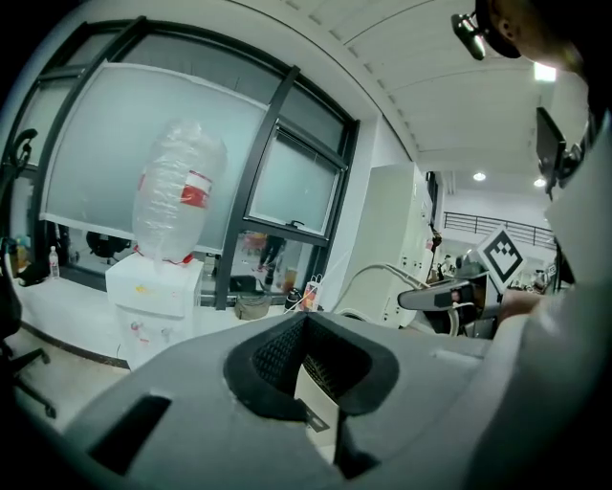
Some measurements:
**Question:** Do you think the point at <338, 165> or the point at <231, 143> is closer to the camera?
**Answer:** point at <231, 143>

**Question:** what is distance of the point at <329, 286> to the camera
(in cm) Leave out the unit.
**Answer:** 139.8

**Question:** how far away is the point at <216, 238> from the camera in this shot
(in cm) Leave out the unit.
**Answer:** 93.8

**Question:** From the point at <377, 186>, how far is the point at <429, 263> in cm? Leave out the unit.
**Answer:** 145.5

**Question:** nearer the camera? the point at <377, 186> or the point at <429, 263>
**Answer:** point at <377, 186>

**Question:** What depth does the camera see the point at <382, 261> at in cm? Leave out the unit.
**Answer:** 102.9

